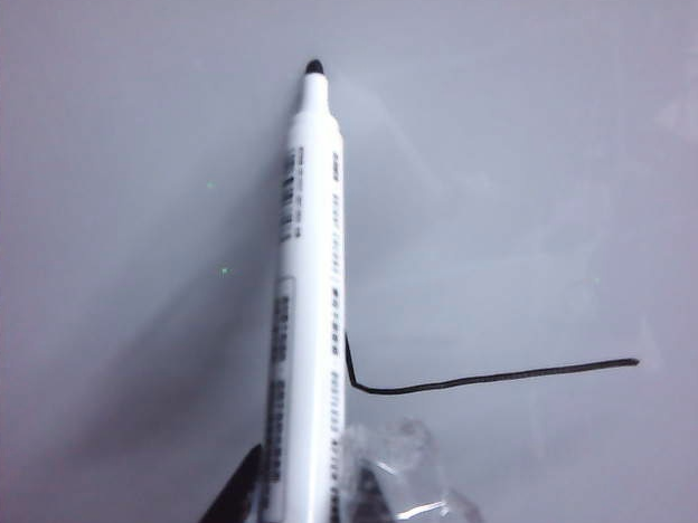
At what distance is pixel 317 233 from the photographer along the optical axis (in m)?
0.104

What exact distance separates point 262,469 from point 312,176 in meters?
0.059

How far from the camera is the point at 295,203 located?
0.106m

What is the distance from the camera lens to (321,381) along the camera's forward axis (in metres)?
0.093

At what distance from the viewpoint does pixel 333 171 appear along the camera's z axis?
113 mm

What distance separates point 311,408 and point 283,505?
0.016 metres

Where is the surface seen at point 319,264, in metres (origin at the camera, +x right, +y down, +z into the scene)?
(-0.006, 0.001, 0.102)

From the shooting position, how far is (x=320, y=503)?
82 millimetres

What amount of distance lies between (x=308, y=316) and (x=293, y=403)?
0.016m

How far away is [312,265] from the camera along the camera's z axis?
10.1 cm

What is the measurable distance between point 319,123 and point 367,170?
37mm

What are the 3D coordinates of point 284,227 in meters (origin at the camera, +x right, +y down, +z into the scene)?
(-0.013, -0.007, 0.105)

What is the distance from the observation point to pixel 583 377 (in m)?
0.162

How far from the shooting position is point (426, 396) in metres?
0.171

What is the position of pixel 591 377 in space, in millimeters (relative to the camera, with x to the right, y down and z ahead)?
(77, 37, 162)

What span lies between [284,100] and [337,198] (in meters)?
0.051

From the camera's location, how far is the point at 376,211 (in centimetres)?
15.4
